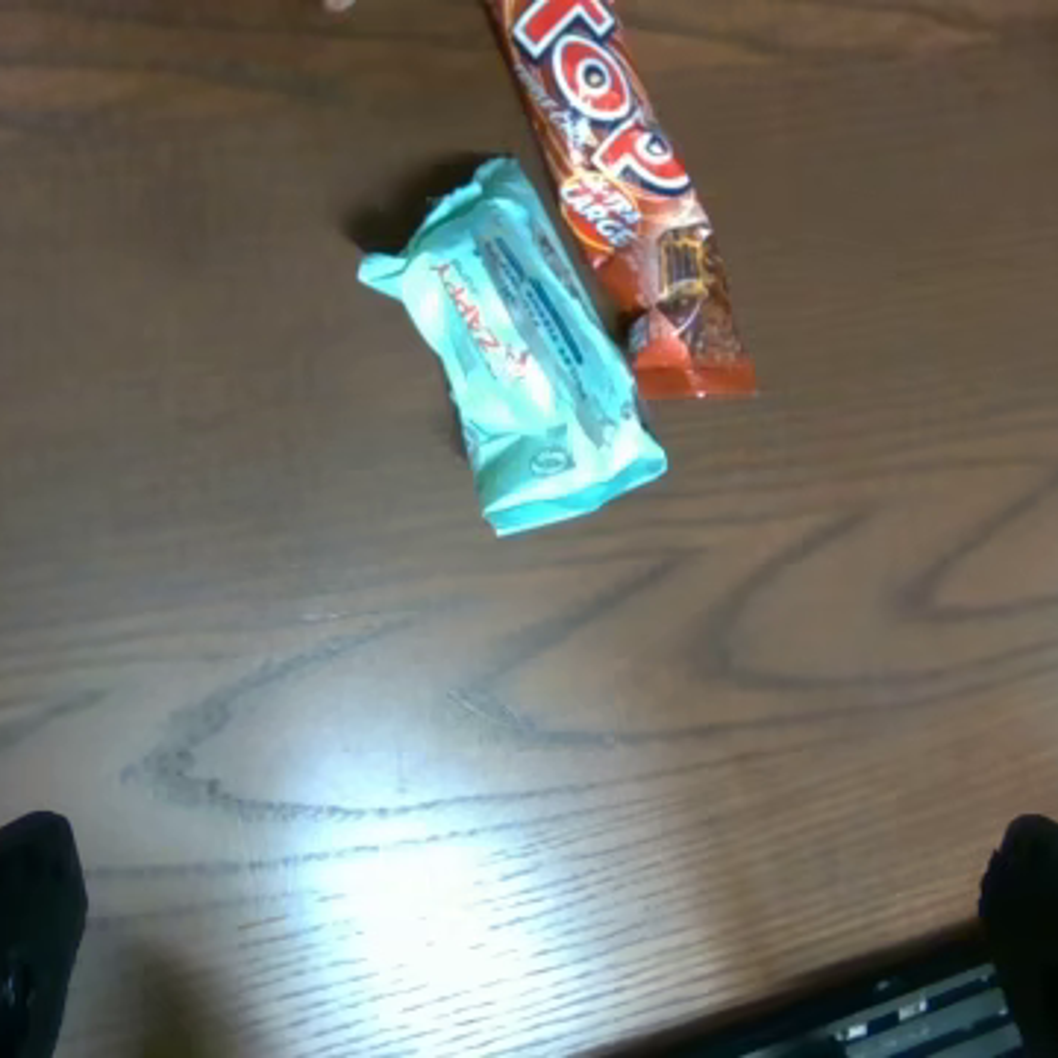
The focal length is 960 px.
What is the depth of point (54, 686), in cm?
32.3
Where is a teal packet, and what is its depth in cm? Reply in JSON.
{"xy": [562, 445], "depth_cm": 31.4}
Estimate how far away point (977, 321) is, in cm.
40.3
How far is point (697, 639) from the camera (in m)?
0.384
